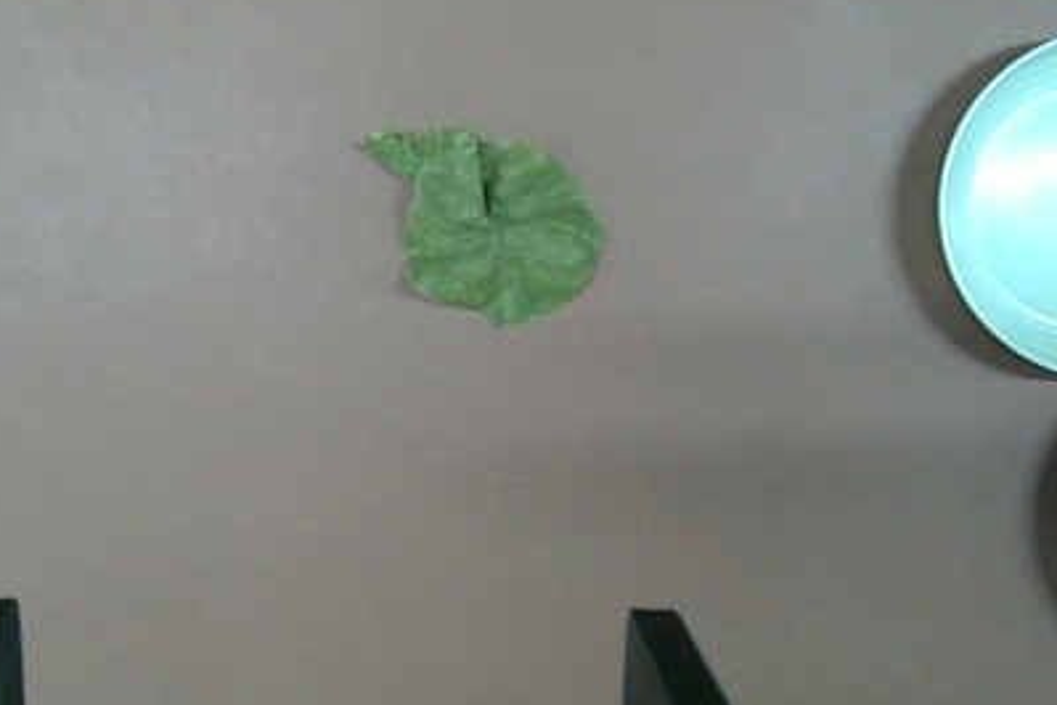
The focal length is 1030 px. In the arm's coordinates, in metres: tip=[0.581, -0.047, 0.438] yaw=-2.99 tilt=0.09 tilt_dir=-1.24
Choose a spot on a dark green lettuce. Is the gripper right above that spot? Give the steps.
Dark green lettuce: at (488, 223)
Going straight down, the gripper lands at: (387, 379)
Error right in the picture ≈ 0.059 m
Error up in the picture ≈ 0.089 m
Picture right, in the arm's axes = (cos(yaw), sin(yaw)) = (cos(-2.99), sin(-2.99)) = (-0.989, -0.151)
Picture up, in the arm's axes = (-sin(yaw), cos(yaw)) = (0.151, -0.989)
Move = error right * picture right + error up * picture up = 0.059 * (-0.989, -0.151) + 0.089 * (0.151, -0.989) = (-0.045, -0.097) m
Target = tip + move = (0.581, -0.047) + (-0.045, -0.097) = (0.536, -0.144) m
Length of the move = sqrt((-0.045)^2 + (-0.097)^2) = 0.107 m
Lined up (within 0.02 m)? 0.107 >= 0.02, so no
